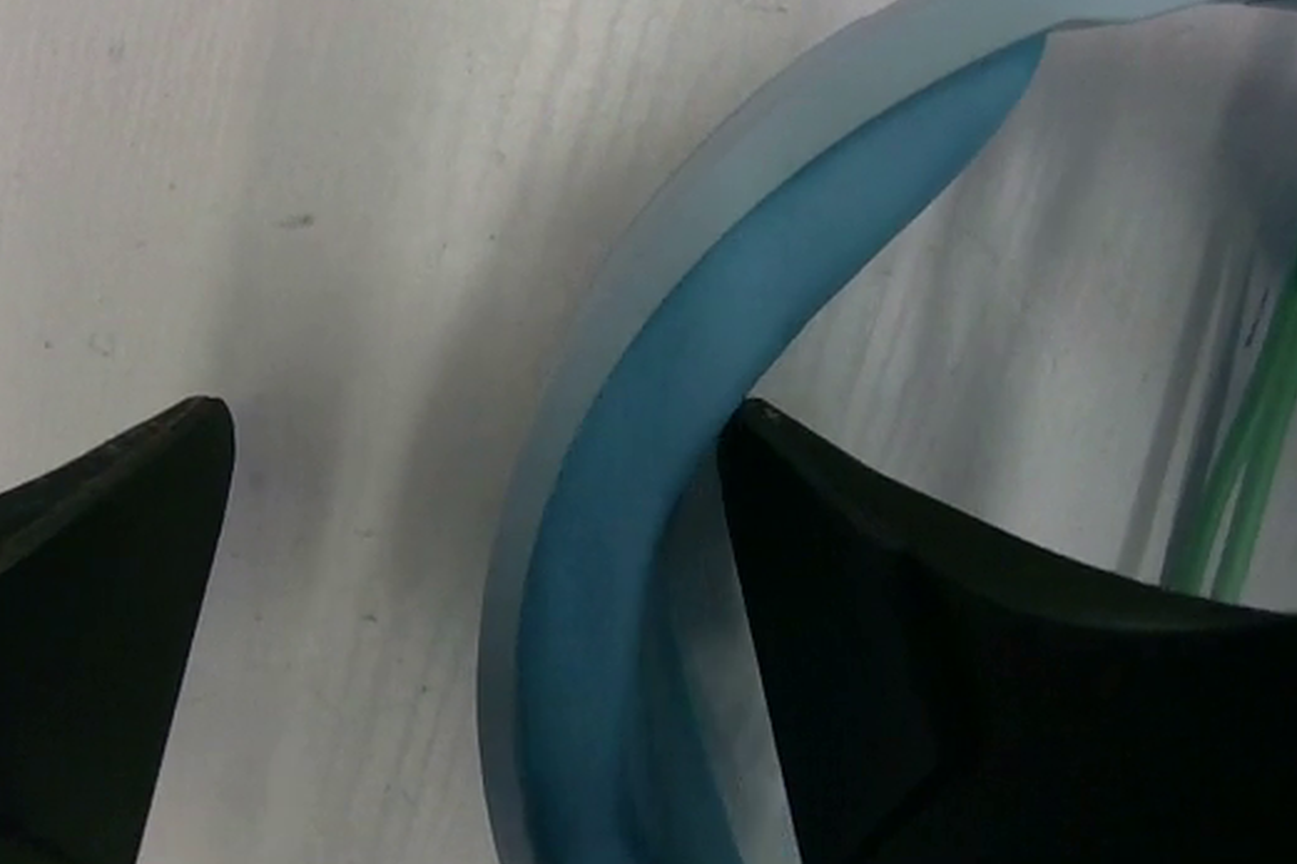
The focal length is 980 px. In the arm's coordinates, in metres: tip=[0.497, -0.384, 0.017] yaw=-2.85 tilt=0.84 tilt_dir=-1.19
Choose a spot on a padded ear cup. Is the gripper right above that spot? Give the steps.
Padded ear cup: at (797, 247)
Where the gripper would land: (477, 412)
Offset right in the picture ≈ 0.042 m
Offset up in the picture ≈ 0.025 m
Picture right, in the arm's axes = (cos(yaw), sin(yaw)) = (cos(-2.85), sin(-2.85)) = (-0.958, -0.287)
Picture up, in the arm's axes = (-sin(yaw), cos(yaw)) = (0.287, -0.958)
Move = offset right · picture right + offset up · picture up = 0.042 · (-0.958, -0.287) + 0.025 · (0.287, -0.958) = (-0.033, -0.036) m
Goal = tip + move = (0.497, -0.384) + (-0.033, -0.036) = (0.464, -0.420) m
Length of the move = √((-0.033)² + (-0.036)²) = 0.049 m
Lined up (within 0.02 m)? 0.049 ≥ 0.02, so no
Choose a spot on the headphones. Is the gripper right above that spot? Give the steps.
Headphones: at (606, 802)
Where the gripper would land: (477, 412)
Offset right in the picture ≈ 0.021 m
Offset up in the picture ≈ -0.044 m
Picture right, in the arm's axes = (cos(yaw), sin(yaw)) = (cos(-2.85), sin(-2.85)) = (-0.958, -0.287)
Picture up, in the arm's axes = (-sin(yaw), cos(yaw)) = (0.287, -0.958)
Move = offset right · picture right + offset up · picture up = 0.021 · (-0.958, -0.287) + (-0.044) · (0.287, -0.958) = (-0.033, 0.036) m
Goal = tip + move = (0.497, -0.384) + (-0.033, 0.036) = (0.464, -0.348) m
Length of the move = √((-0.033)² + 0.036²) = 0.049 m
Lined up (within 0.02 m)? 0.049 ≥ 0.02, so no
